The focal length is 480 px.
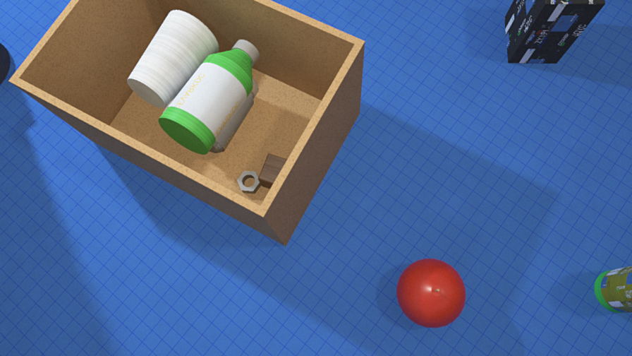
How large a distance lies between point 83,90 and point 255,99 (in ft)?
0.690

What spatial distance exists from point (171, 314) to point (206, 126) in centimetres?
24.0

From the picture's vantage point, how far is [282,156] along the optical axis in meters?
0.618

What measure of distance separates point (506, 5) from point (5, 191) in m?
0.726

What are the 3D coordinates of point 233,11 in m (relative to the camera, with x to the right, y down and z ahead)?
(-0.093, -0.187, 0.537)

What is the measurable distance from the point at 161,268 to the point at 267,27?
12.41 inches

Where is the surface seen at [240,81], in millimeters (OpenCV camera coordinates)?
(-80, -103, 509)

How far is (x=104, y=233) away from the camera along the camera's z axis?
605 mm

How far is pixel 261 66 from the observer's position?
63.8cm

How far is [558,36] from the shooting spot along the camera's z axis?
57.8 centimetres

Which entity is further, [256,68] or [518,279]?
[256,68]

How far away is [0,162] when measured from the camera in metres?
0.642

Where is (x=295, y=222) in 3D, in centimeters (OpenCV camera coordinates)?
(-2.4, 5.3, 57.4)

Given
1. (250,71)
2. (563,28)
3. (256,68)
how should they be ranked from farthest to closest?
1. (256,68)
2. (563,28)
3. (250,71)

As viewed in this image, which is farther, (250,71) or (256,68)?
(256,68)

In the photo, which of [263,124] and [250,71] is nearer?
[250,71]

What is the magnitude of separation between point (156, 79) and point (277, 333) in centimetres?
31.5

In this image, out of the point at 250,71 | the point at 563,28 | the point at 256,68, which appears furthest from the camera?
the point at 256,68

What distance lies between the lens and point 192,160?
623mm

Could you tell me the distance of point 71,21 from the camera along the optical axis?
0.508m

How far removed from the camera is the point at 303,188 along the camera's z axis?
52.6 centimetres

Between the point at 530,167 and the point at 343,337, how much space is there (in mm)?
312

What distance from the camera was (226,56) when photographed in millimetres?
508
